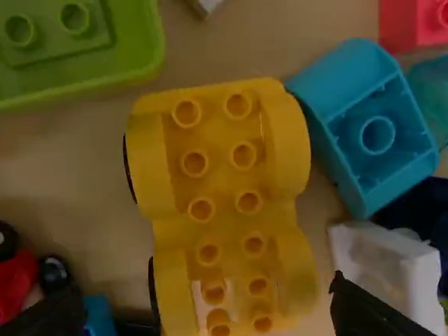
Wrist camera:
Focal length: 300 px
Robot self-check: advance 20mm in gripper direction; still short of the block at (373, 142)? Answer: yep
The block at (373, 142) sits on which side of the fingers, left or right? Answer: Going by the photo, right.
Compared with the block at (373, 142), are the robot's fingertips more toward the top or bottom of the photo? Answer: The robot's fingertips are nearer the bottom of the photo than the block at (373, 142).
